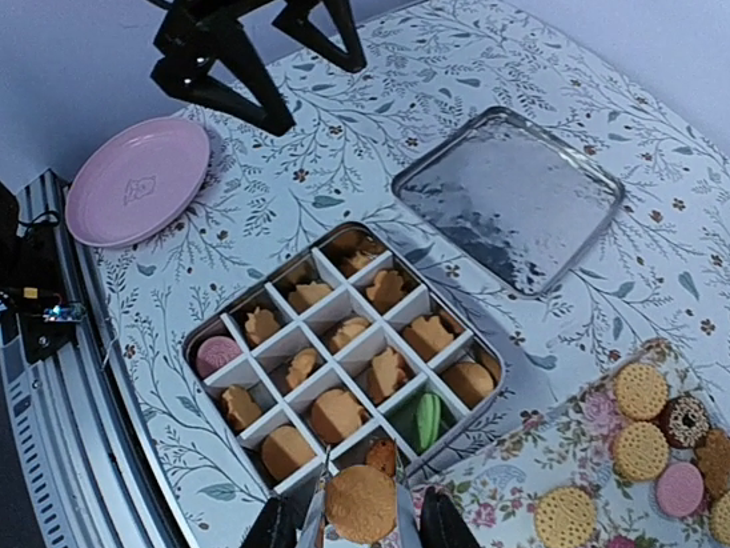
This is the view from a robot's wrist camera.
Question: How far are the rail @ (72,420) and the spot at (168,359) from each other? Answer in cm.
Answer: About 12.3 cm apart.

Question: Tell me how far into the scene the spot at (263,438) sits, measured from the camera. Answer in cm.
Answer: The camera is 30.8 cm from the spot at (263,438).

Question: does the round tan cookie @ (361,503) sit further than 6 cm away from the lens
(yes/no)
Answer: Yes.

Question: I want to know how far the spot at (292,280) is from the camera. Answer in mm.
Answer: Approximately 374 mm.

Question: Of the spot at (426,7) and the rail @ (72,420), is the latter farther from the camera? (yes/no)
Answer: No.

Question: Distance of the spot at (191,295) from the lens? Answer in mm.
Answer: Its depth is about 416 mm.

